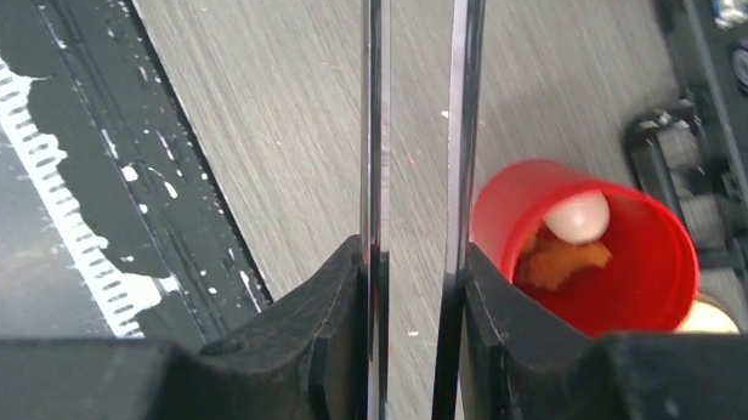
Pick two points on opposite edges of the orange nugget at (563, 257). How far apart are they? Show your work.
True size ≈ 3.2 cm
Opposite edges: (562, 284), (564, 242)
Size in pixels = sqrt((564 - 562)^2 + (284 - 242)^2) = 42 px
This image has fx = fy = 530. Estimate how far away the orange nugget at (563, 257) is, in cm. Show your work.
Distance from the camera = focal length * true size / size in pixels = 530 * 3.2 / 42 = 40.4 cm
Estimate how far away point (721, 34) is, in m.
0.37
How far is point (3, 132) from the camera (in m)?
0.40
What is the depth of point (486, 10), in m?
0.41
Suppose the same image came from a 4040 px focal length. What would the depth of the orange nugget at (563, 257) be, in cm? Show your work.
Distance from the camera = focal length * true size / size in pixels = 4040 * 3.2 / 42 = 307.8 cm
